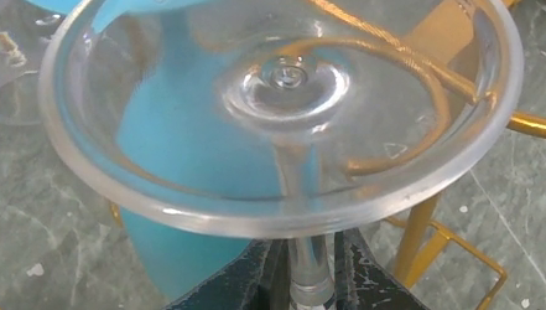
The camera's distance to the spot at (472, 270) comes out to 16.8 inches.
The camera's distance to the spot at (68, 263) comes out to 18.0 inches.
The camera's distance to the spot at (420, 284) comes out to 16.7 inches.
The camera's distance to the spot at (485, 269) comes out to 16.8 inches.
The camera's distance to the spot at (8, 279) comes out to 17.8 inches.
